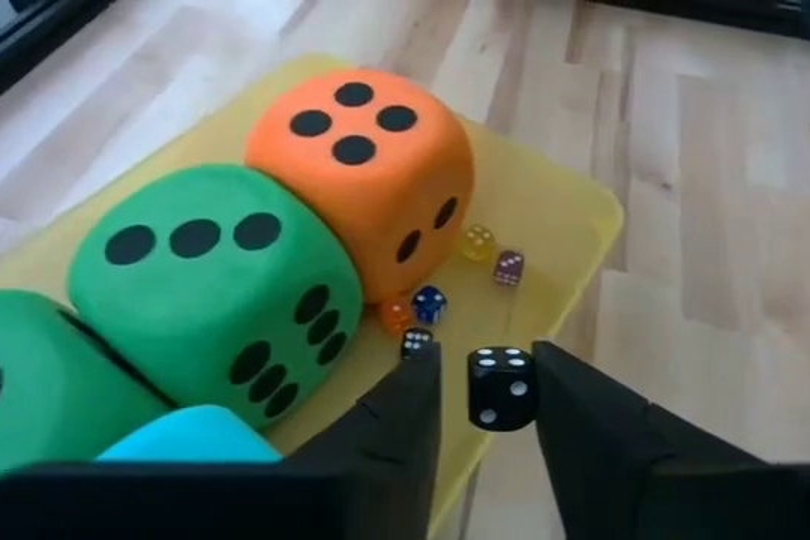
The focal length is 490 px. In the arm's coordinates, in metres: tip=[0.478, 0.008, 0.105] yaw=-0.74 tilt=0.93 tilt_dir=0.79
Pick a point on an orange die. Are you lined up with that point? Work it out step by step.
Orange die: at (360, 150)
Where the gripper would land if it went straight down: (490, 358)
Gap right in the picture ≈ -0.041 m
Gap up in the picture ≈ 0.103 m
Picture right, in the arm's axes = (cos(yaw), sin(yaw)) = (cos(-0.74), sin(-0.74)) = (0.738, -0.674)
Picture up, in the arm's axes = (-sin(yaw), cos(yaw)) = (0.674, 0.738)
Move = gap right · picture right + gap up · picture up = -0.041 · (0.738, -0.674) + 0.103 · (0.674, 0.738) = (0.039, 0.104) m
New position = tip + move = (0.478, 0.008) + (0.039, 0.104) = (0.517, 0.112) m
Distance to move = √(0.039² + 0.104²) = 0.111 m
Lined up (within 0.02 m)? 0.111 ≥ 0.02, so no
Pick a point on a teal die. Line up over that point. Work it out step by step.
Teal die: at (186, 440)
Where the gripper would land if it went straight down: (490, 358)
Gap right in the picture ≈ -0.076 m
Gap up in the picture ≈ -0.011 m
Picture right, in the arm's axes = (cos(yaw), sin(yaw)) = (cos(-0.74), sin(-0.74)) = (0.738, -0.674)
Picture up, in the arm's axes = (-sin(yaw), cos(yaw)) = (0.674, 0.738)
Move = gap right · picture right + gap up · picture up = -0.076 · (0.738, -0.674) + (-0.011) · (0.674, 0.738) = (-0.064, 0.043) m
New position = tip + move = (0.478, 0.008) + (-0.064, 0.043) = (0.414, 0.051) m
Distance to move = √((-0.064)² + 0.043²) = 0.077 m
Lined up before the move (within 0.02 m)? 0.077 ≥ 0.02, so no
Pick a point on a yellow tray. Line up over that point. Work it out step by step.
Yellow tray: at (563, 210)
Where the gripper would land if it went straight down: (490, 358)
Gap right in the picture ≈ 0.050 m
Gap up in the picture ≈ 0.108 m
Picture right, in the arm's axes = (cos(yaw), sin(yaw)) = (cos(-0.74), sin(-0.74)) = (0.738, -0.674)
Picture up, in the arm's axes = (-sin(yaw), cos(yaw)) = (0.674, 0.738)
Move = gap right · picture right + gap up · picture up = 0.050 · (0.738, -0.674) + 0.108 · (0.674, 0.738) = (0.110, 0.046) m
New position = tip + move = (0.478, 0.008) + (0.110, 0.046) = (0.588, 0.054) m
Distance to move = √(0.110² + 0.046²) = 0.119 m
Lined up before the move (within 0.02 m)? 0.119 ≥ 0.02, so no
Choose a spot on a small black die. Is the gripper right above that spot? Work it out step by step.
Small black die: at (497, 386)
Where the gripper would land if it went straight down: (490, 358)
Gap right in the picture ≈ 0.001 m
Gap up in the picture ≈ -0.009 m
Picture right, in the arm's axes = (cos(yaw), sin(yaw)) = (cos(-0.74), sin(-0.74)) = (0.738, -0.674)
Picture up, in the arm's axes = (-sin(yaw), cos(yaw)) = (0.674, 0.738)
Move = gap right · picture right + gap up · picture up = 0.001 · (0.738, -0.674) + (-0.009) · (0.674, 0.738) = (-0.005, -0.007) m
New position = tip + move = (0.478, 0.008) + (-0.005, -0.007) = (0.473, 0.001) m
Distance to move = √((-0.005)² + (-0.007)²) = 0.009 m
Lined up (within 0.02 m)? 0.009 < 0.02, so yes
